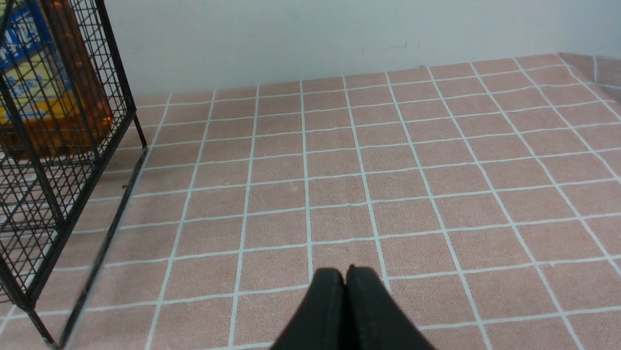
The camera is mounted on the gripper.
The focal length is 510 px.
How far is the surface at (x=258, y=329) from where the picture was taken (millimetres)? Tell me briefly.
The z-distance from the camera to the surface at (x=258, y=329) is 319 millimetres.
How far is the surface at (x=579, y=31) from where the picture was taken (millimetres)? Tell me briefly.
The z-distance from the camera to the surface at (x=579, y=31) is 583 millimetres.
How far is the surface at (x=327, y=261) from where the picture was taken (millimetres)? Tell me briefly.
The z-distance from the camera to the surface at (x=327, y=261) is 358 millimetres.
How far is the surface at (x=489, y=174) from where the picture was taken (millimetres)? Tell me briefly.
The z-distance from the camera to the surface at (x=489, y=174) is 420 millimetres.
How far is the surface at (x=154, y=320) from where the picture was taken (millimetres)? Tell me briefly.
The z-distance from the camera to the surface at (x=154, y=320) is 334 millimetres.
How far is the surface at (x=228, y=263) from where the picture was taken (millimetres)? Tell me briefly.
The z-distance from the camera to the surface at (x=228, y=263) is 367 millimetres.
